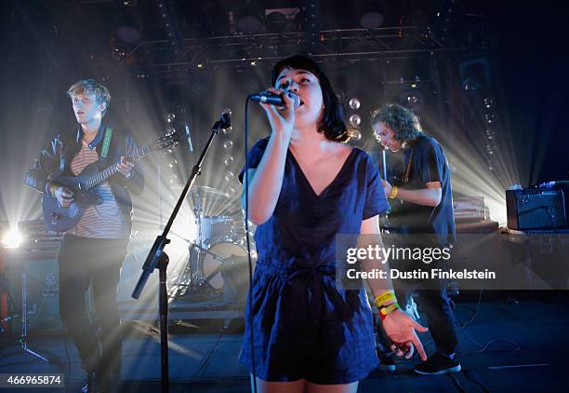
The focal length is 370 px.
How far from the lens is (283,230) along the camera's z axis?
1.24 meters

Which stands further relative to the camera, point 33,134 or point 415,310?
point 33,134

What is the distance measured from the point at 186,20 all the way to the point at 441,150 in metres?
6.16

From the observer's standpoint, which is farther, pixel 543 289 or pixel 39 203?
pixel 39 203

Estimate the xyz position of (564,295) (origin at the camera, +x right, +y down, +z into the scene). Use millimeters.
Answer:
(4333, 1531, 5652)

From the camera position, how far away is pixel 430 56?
7.46 meters

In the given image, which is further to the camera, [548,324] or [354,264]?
[548,324]

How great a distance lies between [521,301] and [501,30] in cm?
490

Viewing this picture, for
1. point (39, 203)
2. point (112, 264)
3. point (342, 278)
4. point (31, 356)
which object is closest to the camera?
point (342, 278)

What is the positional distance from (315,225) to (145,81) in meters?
8.01

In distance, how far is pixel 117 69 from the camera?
7.50 m

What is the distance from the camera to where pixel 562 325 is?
4.38 metres

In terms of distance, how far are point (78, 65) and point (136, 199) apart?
2940 millimetres

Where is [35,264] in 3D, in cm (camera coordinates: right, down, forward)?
(-316, 87, 465)

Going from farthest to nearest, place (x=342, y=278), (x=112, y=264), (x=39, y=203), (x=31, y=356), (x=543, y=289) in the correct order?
(x=39, y=203), (x=543, y=289), (x=31, y=356), (x=112, y=264), (x=342, y=278)

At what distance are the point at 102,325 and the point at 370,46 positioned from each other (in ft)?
22.8

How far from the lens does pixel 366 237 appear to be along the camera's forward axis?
140 centimetres

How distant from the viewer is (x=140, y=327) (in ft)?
16.0

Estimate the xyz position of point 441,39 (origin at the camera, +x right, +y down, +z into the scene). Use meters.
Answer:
(3.02, -3.02, 7.04)

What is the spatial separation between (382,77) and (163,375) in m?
7.78

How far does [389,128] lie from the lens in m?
3.19

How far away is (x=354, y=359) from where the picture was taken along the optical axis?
1.20 m

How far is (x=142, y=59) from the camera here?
744 centimetres
